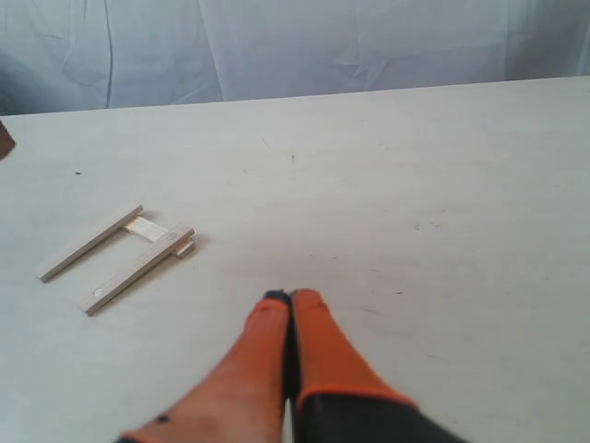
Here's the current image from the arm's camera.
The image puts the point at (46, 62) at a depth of 81.9 centimeters.
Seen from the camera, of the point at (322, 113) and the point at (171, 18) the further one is the point at (171, 18).
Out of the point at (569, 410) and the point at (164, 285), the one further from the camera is the point at (164, 285).
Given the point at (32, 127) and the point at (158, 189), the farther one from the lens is the point at (32, 127).
